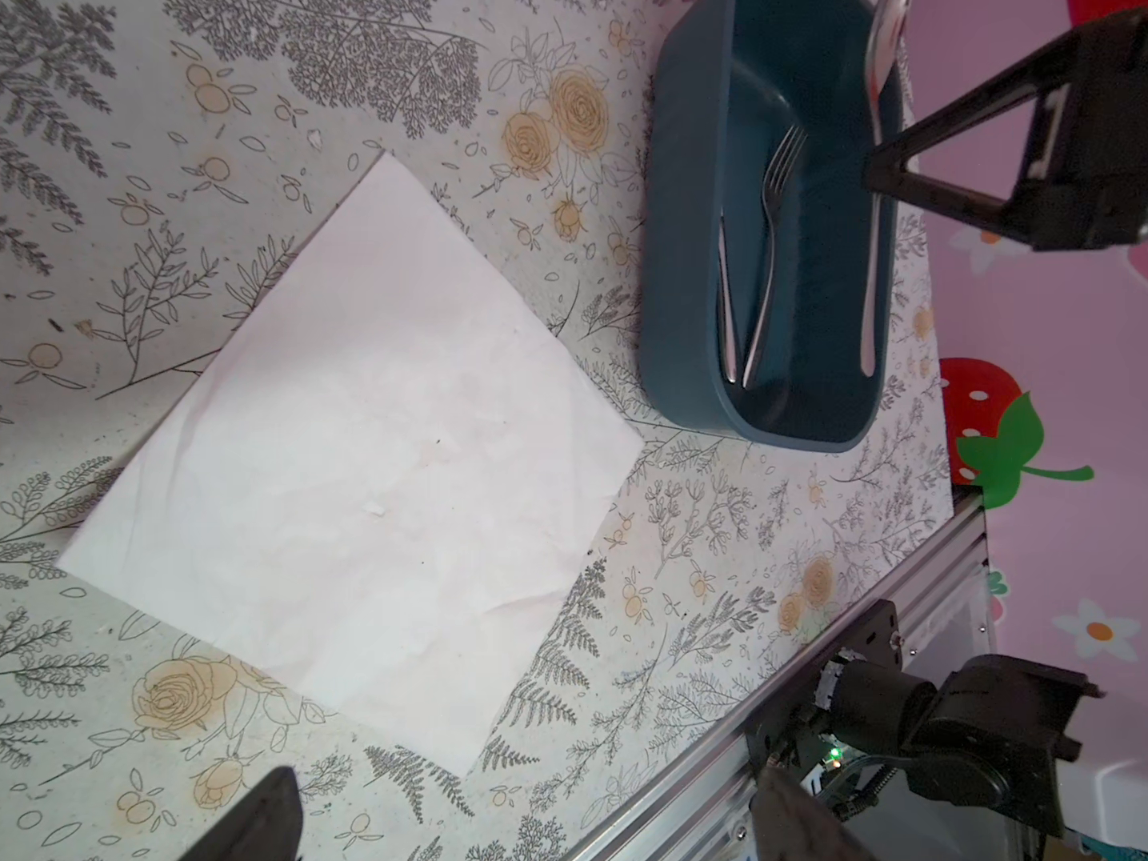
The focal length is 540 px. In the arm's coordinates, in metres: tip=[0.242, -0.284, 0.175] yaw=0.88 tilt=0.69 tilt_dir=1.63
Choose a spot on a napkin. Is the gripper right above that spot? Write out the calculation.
Napkin: at (353, 517)
Where the gripper would land: (329, 609)
Error right in the image ≈ 0.010 m
Error up in the image ≈ 0.037 m
Image right, in the arm's axes = (cos(yaw), sin(yaw)) = (cos(0.88), sin(0.88)) = (0.637, 0.771)
Image up, in the arm's axes = (-sin(yaw), cos(yaw)) = (-0.771, 0.637)
Move = error right · image right + error up · image up = 0.010 · (0.637, 0.771) + 0.037 · (-0.771, 0.637) = (-0.022, 0.031) m
Target = tip + move = (0.242, -0.284) + (-0.022, 0.031) = (0.220, -0.253) m
Distance to move = √((-0.022)² + 0.031²) = 0.038 m
Lined up (within 0.02 m)? 0.038 ≥ 0.02, so no
